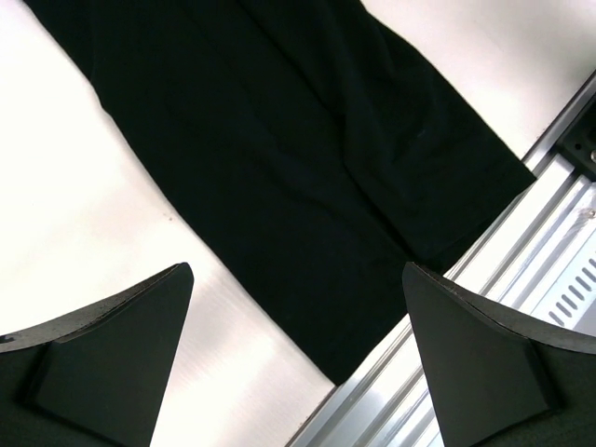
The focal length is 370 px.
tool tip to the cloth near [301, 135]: 7.7 in
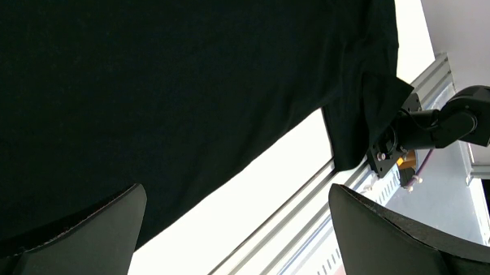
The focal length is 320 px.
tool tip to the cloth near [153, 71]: 6.7 in
